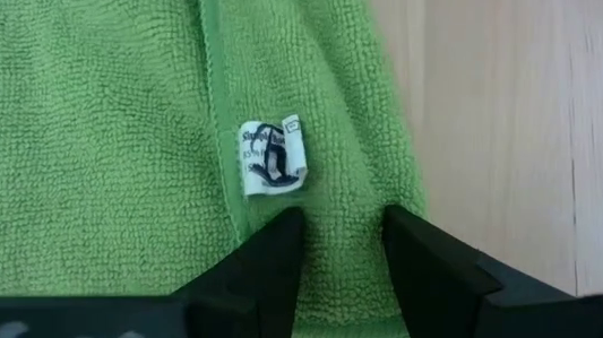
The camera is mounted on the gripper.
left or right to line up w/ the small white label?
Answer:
left
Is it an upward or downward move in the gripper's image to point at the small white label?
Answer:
up
